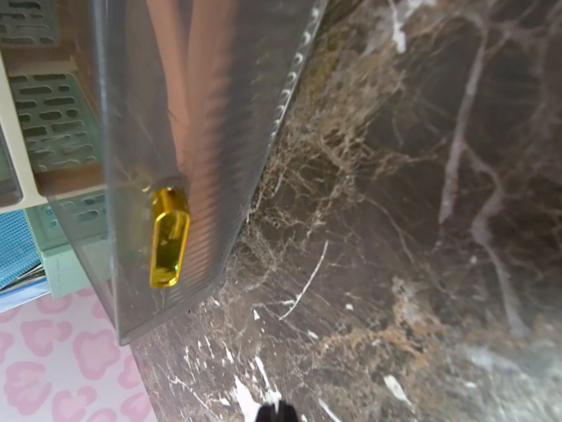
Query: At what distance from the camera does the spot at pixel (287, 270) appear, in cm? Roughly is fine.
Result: 17cm
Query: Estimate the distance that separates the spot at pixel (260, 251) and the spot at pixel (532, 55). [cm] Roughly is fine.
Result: 14cm
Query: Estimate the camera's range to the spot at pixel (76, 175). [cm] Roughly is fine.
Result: 22cm
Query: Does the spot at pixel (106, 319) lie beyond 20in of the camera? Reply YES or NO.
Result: YES
